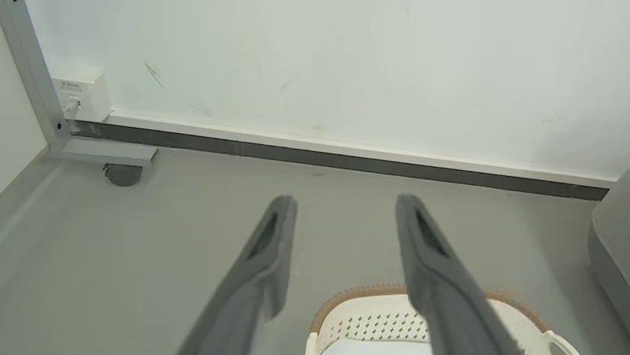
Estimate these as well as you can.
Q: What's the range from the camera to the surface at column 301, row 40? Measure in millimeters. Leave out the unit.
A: 686
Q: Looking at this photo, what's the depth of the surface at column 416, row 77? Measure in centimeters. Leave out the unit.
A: 71.0
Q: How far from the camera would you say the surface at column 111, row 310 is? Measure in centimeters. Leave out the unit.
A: 55.2
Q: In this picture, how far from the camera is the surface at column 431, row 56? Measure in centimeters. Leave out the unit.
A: 68.3
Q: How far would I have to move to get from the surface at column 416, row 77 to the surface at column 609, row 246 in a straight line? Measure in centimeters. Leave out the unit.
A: 45.4
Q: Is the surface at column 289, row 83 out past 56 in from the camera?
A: nope
